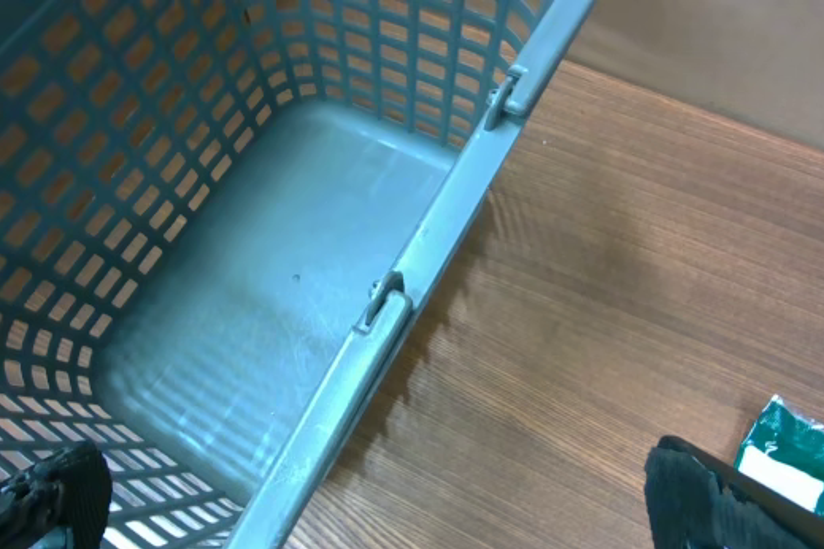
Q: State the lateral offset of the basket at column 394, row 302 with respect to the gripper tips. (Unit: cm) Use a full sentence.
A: The lateral shift required before the jaws line up with the basket at column 394, row 302 is 0.6 centimetres right.
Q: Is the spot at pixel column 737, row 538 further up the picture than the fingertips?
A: No.
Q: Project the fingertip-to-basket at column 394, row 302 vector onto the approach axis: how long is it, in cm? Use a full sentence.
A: For the fingertips to be even with the basket at column 394, row 302, the arm must advance 8.4 centimetres.
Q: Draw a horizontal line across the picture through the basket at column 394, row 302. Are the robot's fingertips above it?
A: No.
